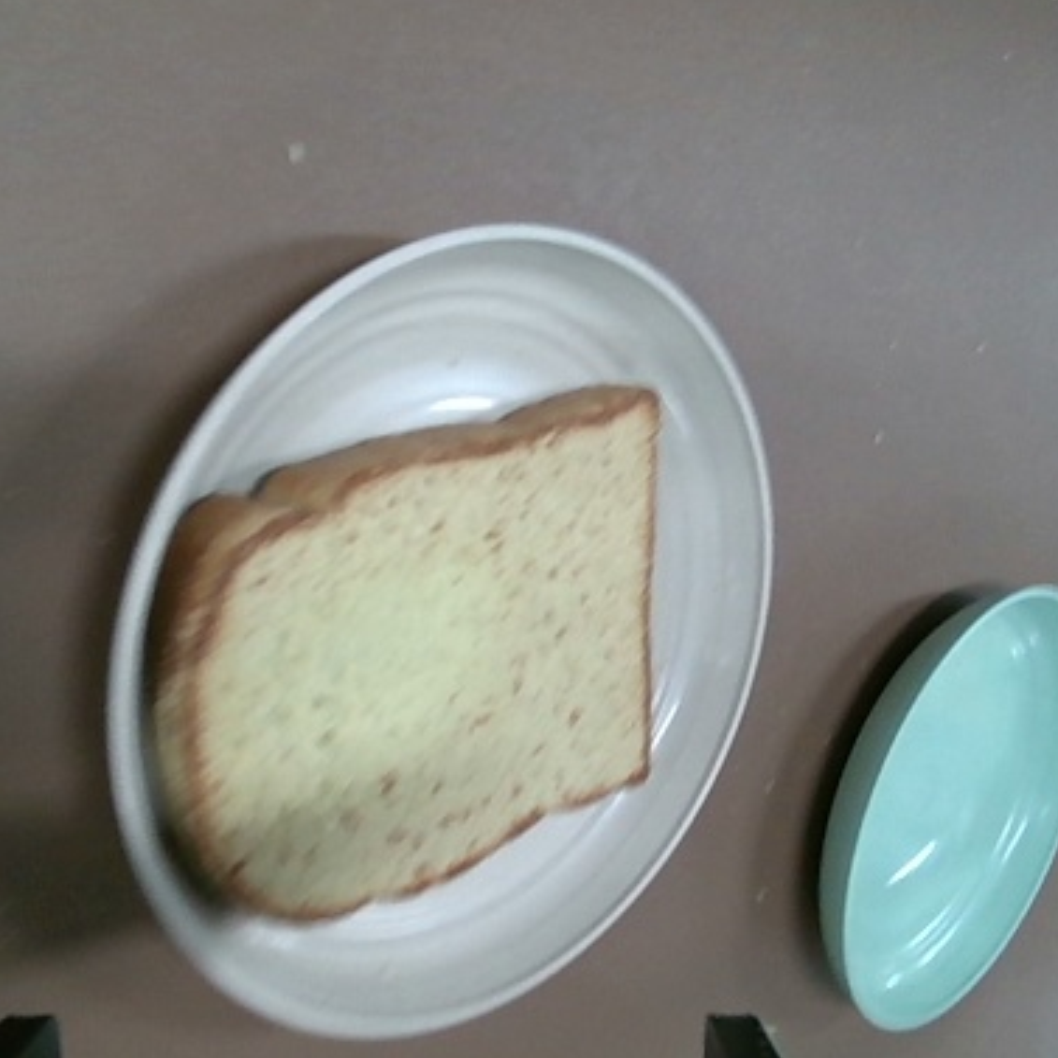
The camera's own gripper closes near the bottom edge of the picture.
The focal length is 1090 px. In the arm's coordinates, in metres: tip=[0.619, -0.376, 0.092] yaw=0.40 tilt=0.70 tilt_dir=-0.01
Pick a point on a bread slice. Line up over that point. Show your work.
Bread slice: at (405, 635)
Spot straight below the gripper: (162, 824)
Gap right in the image: about 0.064 m
Gap up in the image: about 0.025 m
Image right, in the arm's axes = (cos(yaw), sin(yaw)) = (cos(0.40), sin(0.40)) = (0.921, 0.389)
Image up, in the arm's axes = (-sin(yaw), cos(yaw)) = (-0.389, 0.921)
Move = gap right * image right + gap up * image up = 0.064 * (0.921, 0.389) + 0.025 * (-0.389, 0.921) = (0.049, 0.048) m
New position = tip + move = (0.619, -0.376) + (0.049, 0.048) = (0.668, -0.328) m
Length of the move = sqrt(0.049^2 + 0.048^2) = 0.069 m
Already lined up (within 0.02 m)? 0.069 >= 0.02, so no
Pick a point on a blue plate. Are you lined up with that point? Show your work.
Blue plate: at (961, 781)
Spot straight below the gripper: (162, 824)
Gap right in the image: about 0.380 m
Gap up in the image: about -0.127 m (as if seen from straight overhead; perspective puts the point's pixel above the landing spot)
Image right, in the arm's axes = (cos(yaw), sin(yaw)) = (cos(0.40), sin(0.40)) = (0.921, 0.389)
Image up, in the arm's axes = (-sin(yaw), cos(yaw)) = (-0.389, 0.921)
Move = gap right * image right + gap up * image up = 0.380 * (0.921, 0.389) + (-0.127) * (-0.389, 0.921) = (0.399, 0.031) m
New position = tip + move = (0.619, -0.376) + (0.399, 0.031) = (1.018, -0.345) m
Length of the move = sqrt(0.399^2 + 0.031^2) = 0.400 m
Lined up (within 0.02 m)? 0.400 >= 0.02, so no
